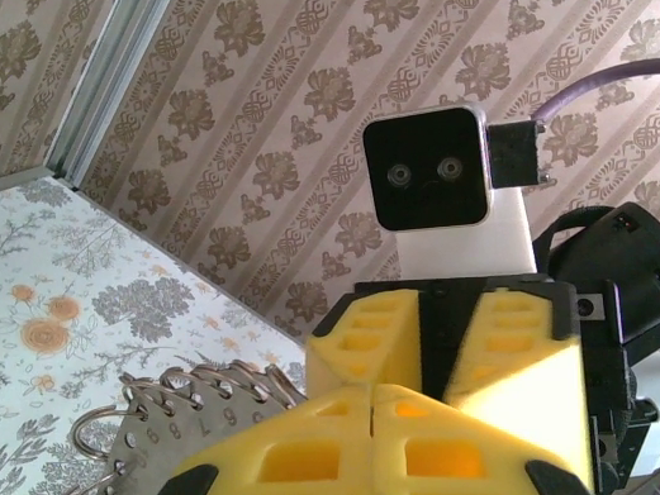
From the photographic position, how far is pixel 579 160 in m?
0.60

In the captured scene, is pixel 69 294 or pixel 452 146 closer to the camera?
pixel 452 146

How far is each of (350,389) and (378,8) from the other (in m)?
0.59

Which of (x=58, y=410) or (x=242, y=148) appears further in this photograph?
(x=242, y=148)

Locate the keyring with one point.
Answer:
(141,443)

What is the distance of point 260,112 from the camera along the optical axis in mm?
658

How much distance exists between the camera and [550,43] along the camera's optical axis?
563mm

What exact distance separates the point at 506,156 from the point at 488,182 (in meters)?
0.01

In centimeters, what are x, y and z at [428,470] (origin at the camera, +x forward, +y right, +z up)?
(7.3, 1.5, -3.3)

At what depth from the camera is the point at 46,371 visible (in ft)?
1.49

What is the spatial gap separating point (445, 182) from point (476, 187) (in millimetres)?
11

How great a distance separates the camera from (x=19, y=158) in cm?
65.4

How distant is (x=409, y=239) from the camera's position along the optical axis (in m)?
0.19

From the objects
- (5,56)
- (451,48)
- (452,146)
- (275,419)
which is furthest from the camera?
(451,48)

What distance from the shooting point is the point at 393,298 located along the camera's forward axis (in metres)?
0.16

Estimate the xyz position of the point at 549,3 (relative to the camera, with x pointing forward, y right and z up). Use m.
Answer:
(0.547, 0.256, 0.286)

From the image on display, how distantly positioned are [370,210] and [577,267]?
464mm

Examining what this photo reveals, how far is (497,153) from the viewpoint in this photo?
0.544ft
